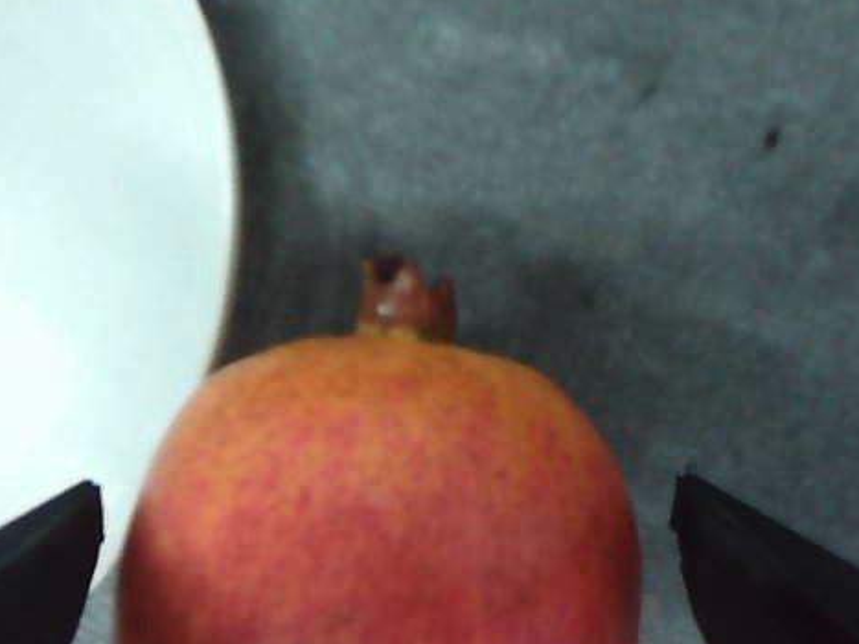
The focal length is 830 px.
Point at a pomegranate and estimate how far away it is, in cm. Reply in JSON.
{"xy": [383, 547], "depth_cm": 9.5}
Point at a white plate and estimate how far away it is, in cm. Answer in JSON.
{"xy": [11, 148], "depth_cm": 19.1}
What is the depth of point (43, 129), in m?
0.190
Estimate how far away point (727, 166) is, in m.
0.154
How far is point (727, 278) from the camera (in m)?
0.153
